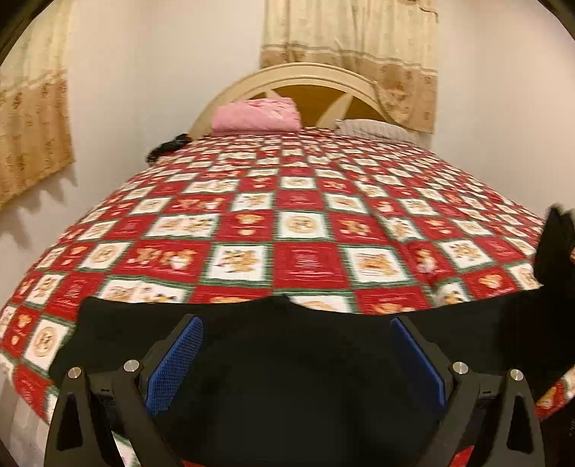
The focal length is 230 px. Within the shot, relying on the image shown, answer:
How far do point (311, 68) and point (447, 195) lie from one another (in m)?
1.44

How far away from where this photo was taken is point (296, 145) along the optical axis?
3.222 feet

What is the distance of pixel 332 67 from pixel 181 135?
1.29m

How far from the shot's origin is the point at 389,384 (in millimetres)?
141

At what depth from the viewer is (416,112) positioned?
4.878 feet

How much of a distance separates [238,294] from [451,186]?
76.9cm

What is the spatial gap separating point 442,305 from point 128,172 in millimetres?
2040

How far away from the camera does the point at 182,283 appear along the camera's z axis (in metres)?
0.27

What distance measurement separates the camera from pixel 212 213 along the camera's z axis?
1.404ft

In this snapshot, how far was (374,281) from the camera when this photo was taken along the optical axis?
27.3cm

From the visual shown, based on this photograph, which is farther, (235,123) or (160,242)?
(235,123)

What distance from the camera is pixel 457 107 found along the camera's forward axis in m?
1.42

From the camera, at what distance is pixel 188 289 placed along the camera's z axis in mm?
258

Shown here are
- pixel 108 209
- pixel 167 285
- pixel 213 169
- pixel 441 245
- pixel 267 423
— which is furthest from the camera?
pixel 213 169

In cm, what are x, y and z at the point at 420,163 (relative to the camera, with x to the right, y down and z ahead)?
(57.1, -31.3, 86.5)

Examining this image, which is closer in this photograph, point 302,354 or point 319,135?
point 302,354

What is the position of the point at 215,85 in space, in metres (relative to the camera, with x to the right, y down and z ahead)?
(-0.565, -1.173, 1.506)

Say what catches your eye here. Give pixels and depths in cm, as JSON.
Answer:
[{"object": "cream headboard", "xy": [303, 76], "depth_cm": 144.3}, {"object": "grey pillow", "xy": [375, 130], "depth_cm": 135.8}, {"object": "pink folded cloth", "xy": [253, 115], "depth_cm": 129.4}]
